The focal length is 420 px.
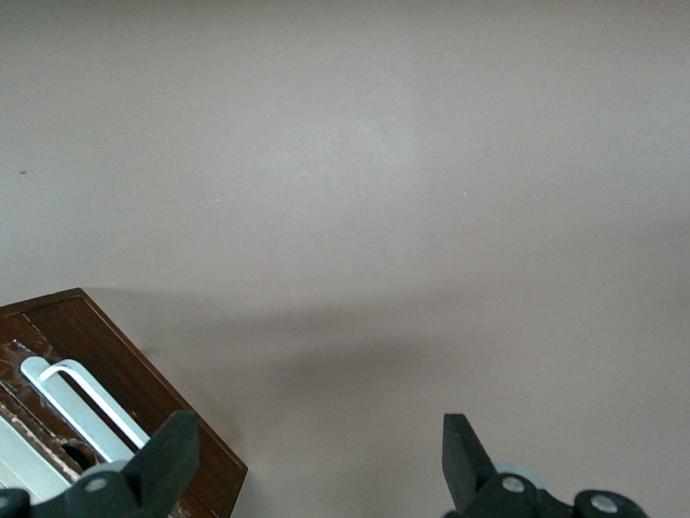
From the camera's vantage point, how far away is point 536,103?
1.787 feet

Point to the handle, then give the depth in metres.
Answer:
(91, 391), 0.430 metres

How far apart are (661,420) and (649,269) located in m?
0.230

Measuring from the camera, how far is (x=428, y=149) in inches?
21.74

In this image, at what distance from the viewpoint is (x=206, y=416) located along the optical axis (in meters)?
0.606

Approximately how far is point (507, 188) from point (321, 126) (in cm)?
26.1

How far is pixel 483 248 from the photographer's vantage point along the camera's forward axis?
0.573 m

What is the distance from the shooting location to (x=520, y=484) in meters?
0.103

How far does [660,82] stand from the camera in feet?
1.784

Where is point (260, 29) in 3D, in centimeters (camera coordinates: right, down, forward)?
(-11.1, -29.9, 52.7)

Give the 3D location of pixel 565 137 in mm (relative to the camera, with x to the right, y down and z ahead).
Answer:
(289, -169, 552)

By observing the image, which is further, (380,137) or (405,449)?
(405,449)

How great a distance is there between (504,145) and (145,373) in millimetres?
569

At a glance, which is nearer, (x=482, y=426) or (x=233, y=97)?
(x=233, y=97)

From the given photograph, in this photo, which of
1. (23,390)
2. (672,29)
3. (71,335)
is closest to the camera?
(23,390)

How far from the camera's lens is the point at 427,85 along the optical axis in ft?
1.771

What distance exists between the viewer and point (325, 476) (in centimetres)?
62.2

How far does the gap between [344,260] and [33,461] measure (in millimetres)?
385
